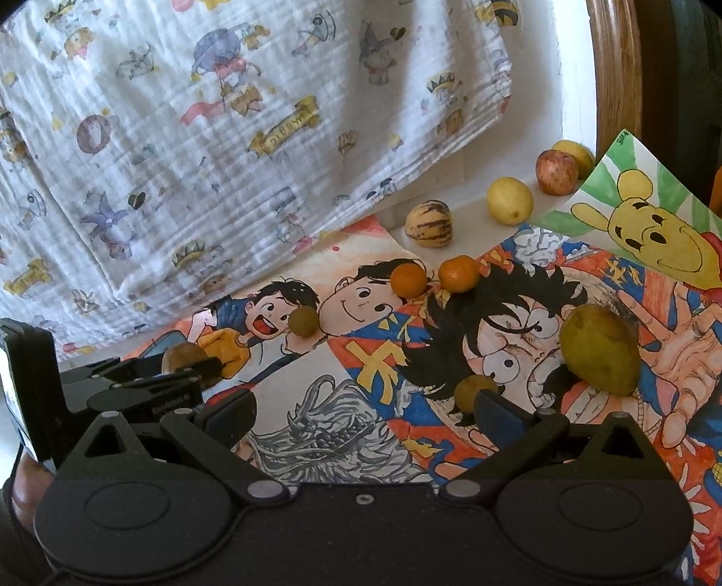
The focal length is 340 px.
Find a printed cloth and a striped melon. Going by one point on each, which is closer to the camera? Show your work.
Printed cloth: at (181, 145), depth ≈ 22.9 cm
Striped melon: at (427, 226), depth ≈ 33.6 cm
Compare the depths: 22.9 < 33.6
Closer: printed cloth
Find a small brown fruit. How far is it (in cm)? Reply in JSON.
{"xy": [557, 169], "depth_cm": 36.5}
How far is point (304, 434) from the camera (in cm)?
22.8
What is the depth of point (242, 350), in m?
0.312
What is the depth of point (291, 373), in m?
0.265
